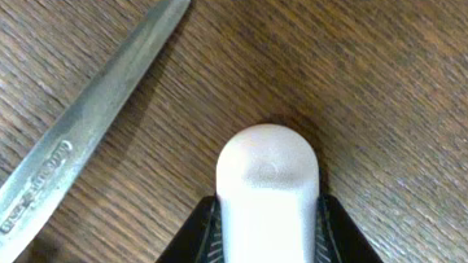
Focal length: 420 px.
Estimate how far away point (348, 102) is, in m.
0.094
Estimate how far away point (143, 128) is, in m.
0.095
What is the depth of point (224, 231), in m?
0.089
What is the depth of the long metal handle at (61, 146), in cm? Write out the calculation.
True span ≈ 1.1 cm
Opposite edges: (45, 134), (84, 163)
Span in pixels = √((84 - 45)² + (163 - 134)²) = 49 px
Depth = focal length · true span / span in pixels = 420 · 1.1 / 49 = 9.4 cm
